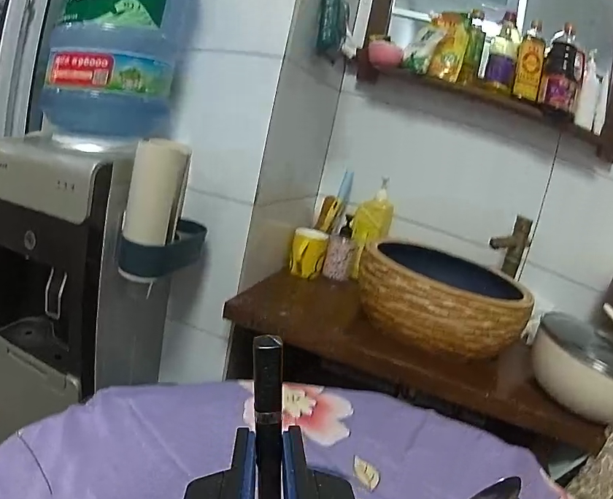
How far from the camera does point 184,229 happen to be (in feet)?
2.753

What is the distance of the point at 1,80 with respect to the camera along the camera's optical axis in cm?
73.5

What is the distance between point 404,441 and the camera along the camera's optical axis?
1.730 ft

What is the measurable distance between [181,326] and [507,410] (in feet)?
2.325

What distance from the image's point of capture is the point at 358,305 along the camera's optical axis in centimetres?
99.0

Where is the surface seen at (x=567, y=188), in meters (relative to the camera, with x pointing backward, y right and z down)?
(-1.025, 0.680, -0.183)

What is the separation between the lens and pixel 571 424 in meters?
0.676

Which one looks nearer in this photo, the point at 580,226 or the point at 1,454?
the point at 1,454

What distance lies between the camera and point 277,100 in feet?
2.733

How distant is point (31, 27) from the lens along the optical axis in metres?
0.755

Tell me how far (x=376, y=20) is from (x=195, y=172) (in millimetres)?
649

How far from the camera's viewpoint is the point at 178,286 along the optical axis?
95.8cm

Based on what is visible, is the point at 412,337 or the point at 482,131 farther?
the point at 482,131

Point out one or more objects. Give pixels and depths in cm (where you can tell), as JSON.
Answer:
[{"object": "woven basin", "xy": [446, 299], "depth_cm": 74.8}, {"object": "white lidded pot", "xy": [599, 373], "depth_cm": 64.0}, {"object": "water dispenser", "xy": [59, 272]}, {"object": "dark chopstick", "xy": [268, 455], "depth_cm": 10.5}, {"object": "wooden counter", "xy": [414, 356], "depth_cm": 79.3}]

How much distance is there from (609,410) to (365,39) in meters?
1.018

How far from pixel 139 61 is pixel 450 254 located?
32.32 inches

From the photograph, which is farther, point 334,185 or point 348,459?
point 334,185

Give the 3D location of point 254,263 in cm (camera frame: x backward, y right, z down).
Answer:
(-95.5, -11.1, 2.9)
